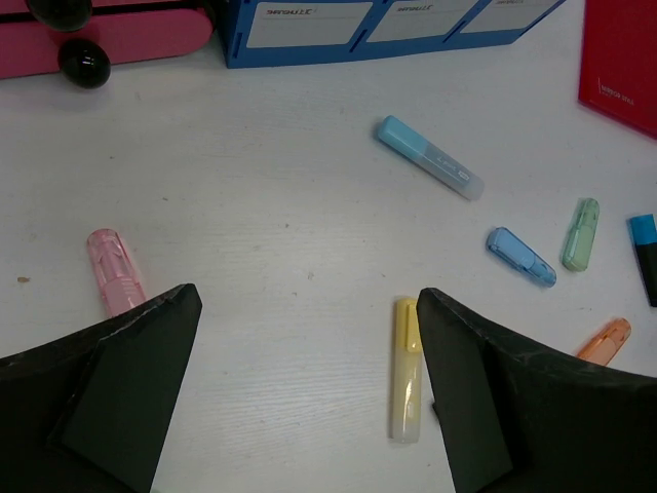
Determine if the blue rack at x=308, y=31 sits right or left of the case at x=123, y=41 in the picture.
Right.

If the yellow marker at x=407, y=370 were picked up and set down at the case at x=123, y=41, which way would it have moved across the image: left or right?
Left.

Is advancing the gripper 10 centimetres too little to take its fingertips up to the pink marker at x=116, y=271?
No.

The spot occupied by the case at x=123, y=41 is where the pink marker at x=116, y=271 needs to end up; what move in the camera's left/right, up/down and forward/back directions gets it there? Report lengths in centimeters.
0 centimetres right; 16 centimetres up; 1 centimetre forward.

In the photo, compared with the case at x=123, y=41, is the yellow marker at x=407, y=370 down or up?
Down.

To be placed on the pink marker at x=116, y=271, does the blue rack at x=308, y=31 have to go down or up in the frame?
Down.

